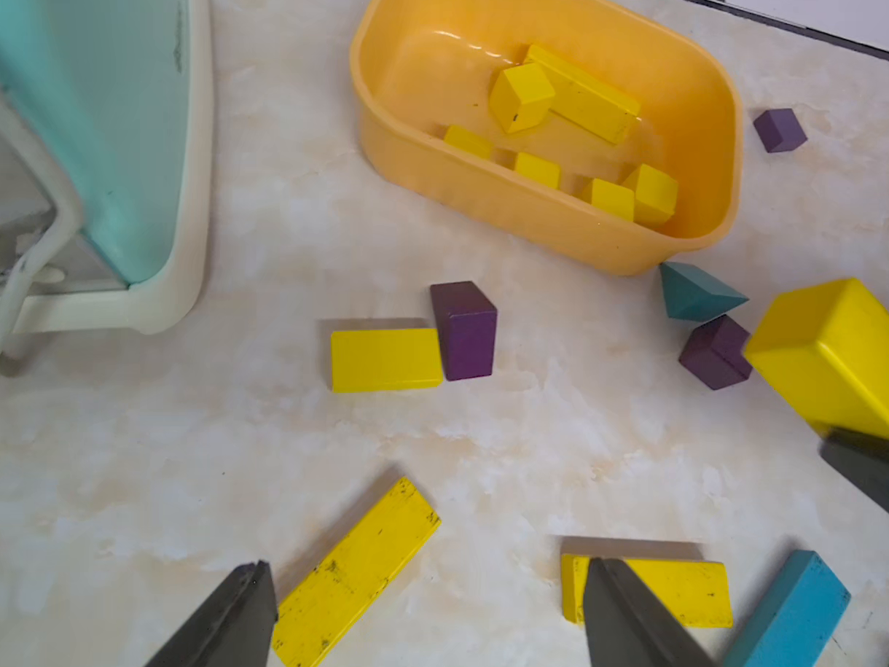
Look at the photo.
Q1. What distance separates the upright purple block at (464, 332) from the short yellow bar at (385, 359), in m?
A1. about 0.046 m

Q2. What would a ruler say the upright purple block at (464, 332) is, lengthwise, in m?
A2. about 0.054 m

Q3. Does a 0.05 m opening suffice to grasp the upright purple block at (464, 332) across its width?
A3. yes

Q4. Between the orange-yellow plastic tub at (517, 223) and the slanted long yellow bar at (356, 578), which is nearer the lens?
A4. the slanted long yellow bar

